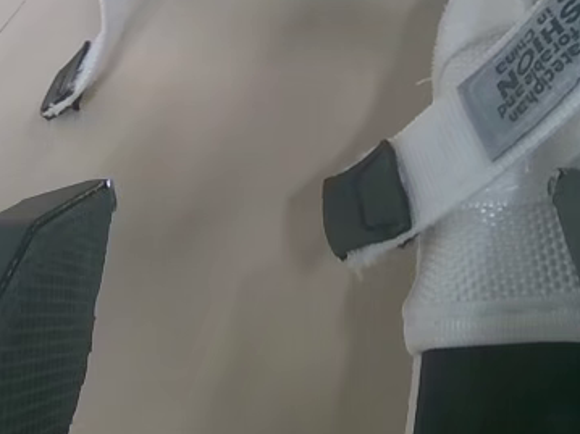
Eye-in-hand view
[request] I want to know how far the beige table located at column 215, row 318 is from the camera.
[reply] 13.4 cm
[request] What distance separates the spot at pixel column 378, row 42 from the camera?
[reply] 16.9 cm
[request] What's the camera's distance to the spot at pixel column 480, row 281?
[reply] 10.2 cm
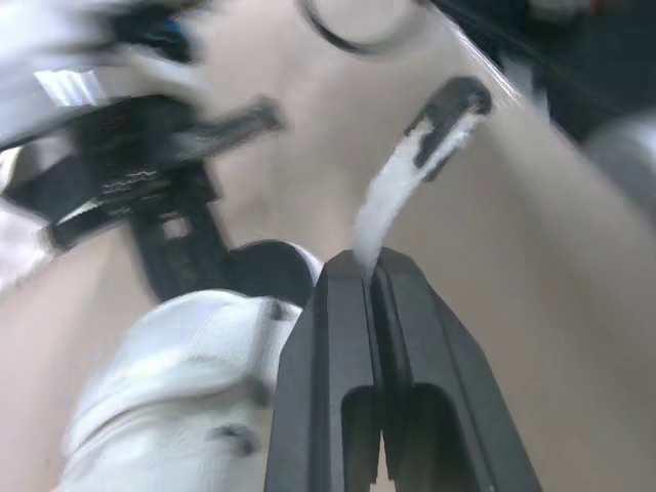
[request] I want to know how far the white strap located at column 395, row 190 is from the camera.
[reply] 7.4 cm
[request] What distance separates the spot at pixel column 18, row 246 from the camera?
[reply] 28.1 cm
[request] What's the camera's distance to the spot at pixel column 378, row 182?
[reply] 7.7 cm
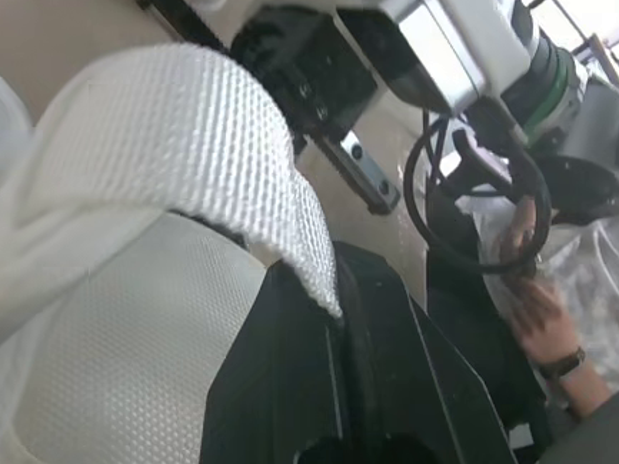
[request] I want to know how far the spot at pixel column 99, row 12 is from the camera.
[reply] 26.1 cm
[request] What distance separates the spot at pixel column 225, row 387 from the camera?
[reply] 6.2 cm
[request] What's the camera's distance to the spot at pixel column 167, row 197?
[reply] 5.7 cm
